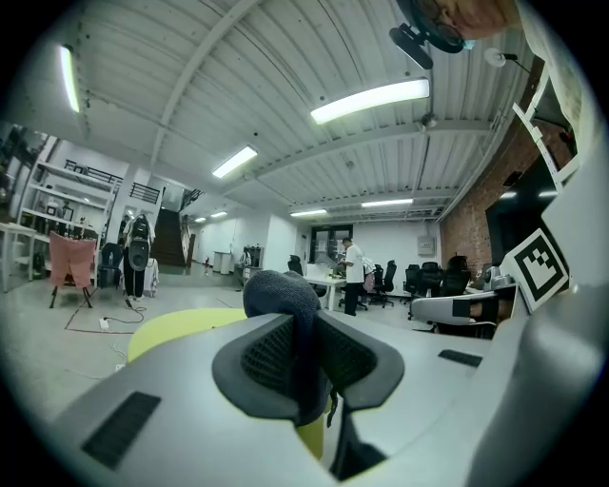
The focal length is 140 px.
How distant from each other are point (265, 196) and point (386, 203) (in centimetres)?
343.8

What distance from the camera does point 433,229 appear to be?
13.157ft

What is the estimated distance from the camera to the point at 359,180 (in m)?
3.144

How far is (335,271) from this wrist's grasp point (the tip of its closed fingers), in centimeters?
252.8

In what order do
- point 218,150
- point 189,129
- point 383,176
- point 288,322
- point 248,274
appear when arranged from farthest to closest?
point 248,274 > point 383,176 > point 218,150 > point 189,129 > point 288,322

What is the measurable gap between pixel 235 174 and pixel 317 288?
3.231 m

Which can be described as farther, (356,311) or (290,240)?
(290,240)

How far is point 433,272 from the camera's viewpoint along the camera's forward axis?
7.325 feet

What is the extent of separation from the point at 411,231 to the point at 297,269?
427.9 centimetres

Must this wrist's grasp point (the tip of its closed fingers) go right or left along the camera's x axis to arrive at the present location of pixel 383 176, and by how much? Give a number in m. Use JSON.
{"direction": "right", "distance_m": 1.827}

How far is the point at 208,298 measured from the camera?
2.702 m

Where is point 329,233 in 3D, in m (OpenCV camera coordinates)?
(1.009, -0.281, 5.235)

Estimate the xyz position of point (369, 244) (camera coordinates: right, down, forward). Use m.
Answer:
(2.433, 0.137, 4.935)

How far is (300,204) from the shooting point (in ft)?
15.613

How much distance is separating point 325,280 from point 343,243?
94.7 centimetres

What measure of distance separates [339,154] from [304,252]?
380.0 cm

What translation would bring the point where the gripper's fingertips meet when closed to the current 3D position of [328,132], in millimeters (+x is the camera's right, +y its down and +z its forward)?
(407, -1751, 1821)

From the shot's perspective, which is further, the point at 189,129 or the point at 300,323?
the point at 189,129

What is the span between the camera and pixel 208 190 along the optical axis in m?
3.457

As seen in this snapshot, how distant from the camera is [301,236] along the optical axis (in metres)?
5.445

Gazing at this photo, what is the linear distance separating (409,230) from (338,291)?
3284 millimetres

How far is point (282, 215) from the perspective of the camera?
15.556 ft

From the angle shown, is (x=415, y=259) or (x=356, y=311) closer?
(x=356, y=311)

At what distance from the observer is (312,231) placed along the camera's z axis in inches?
228.13

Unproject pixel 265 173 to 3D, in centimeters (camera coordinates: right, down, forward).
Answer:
(-76.0, -142.3, 283.2)

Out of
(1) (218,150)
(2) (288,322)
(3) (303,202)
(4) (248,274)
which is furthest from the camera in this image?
(3) (303,202)

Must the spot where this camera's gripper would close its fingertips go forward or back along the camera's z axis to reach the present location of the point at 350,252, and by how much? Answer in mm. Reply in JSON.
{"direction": "forward", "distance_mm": 2412}
